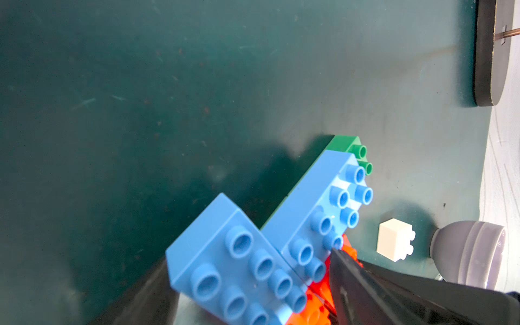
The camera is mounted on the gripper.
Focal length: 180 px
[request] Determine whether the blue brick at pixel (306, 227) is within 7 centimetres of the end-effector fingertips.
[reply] Yes
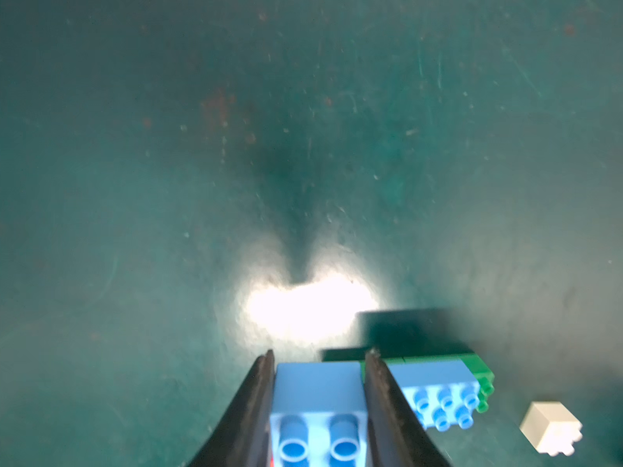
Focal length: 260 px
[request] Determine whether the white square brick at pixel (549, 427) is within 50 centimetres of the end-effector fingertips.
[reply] Yes
